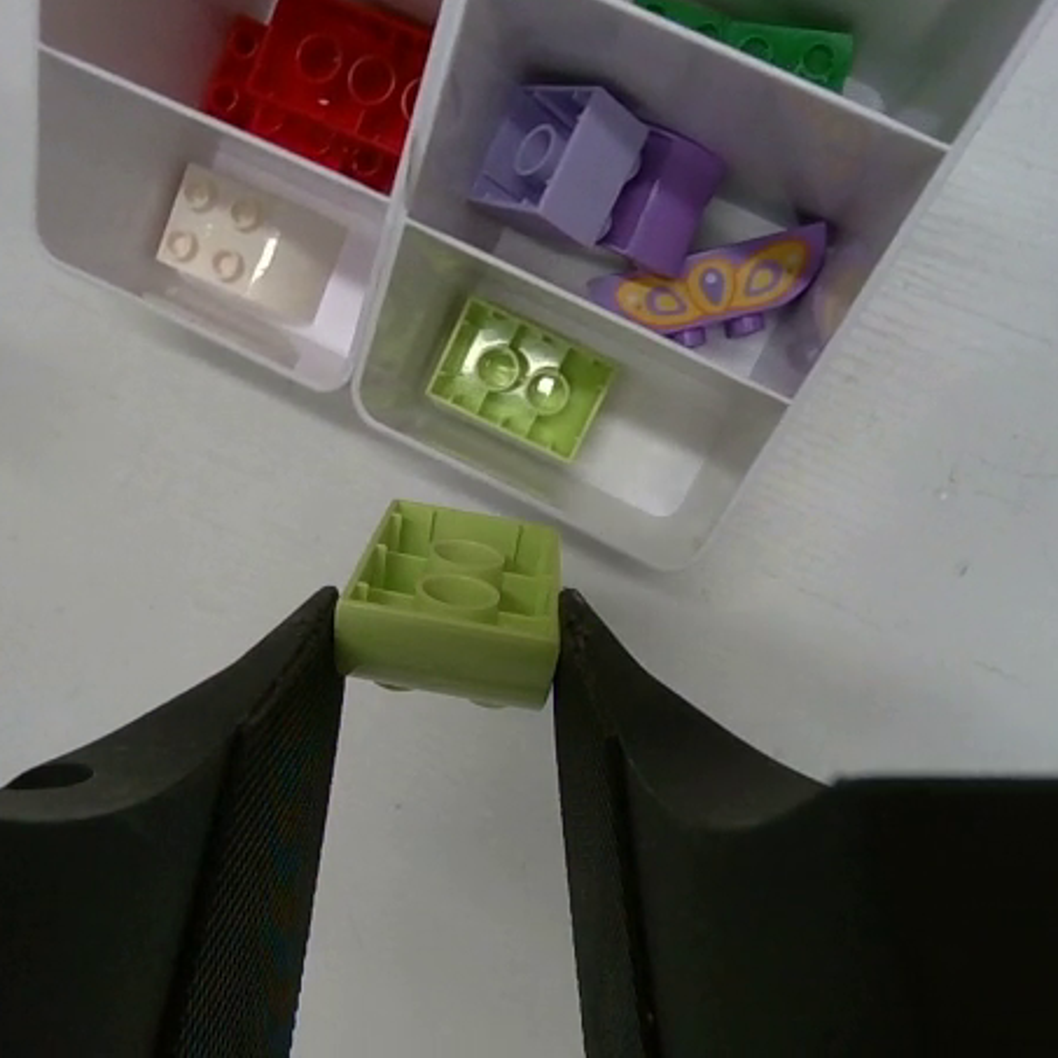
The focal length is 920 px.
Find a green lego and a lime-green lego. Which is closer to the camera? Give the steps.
Green lego: at (818, 54), depth: about 23.1 cm
Lime-green lego: at (512, 374), depth: about 26.7 cm
Comparison: 23.1 < 26.7
Closer to the camera: green lego
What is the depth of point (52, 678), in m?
0.33
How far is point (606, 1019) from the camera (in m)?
0.08
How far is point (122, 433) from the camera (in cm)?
31.7
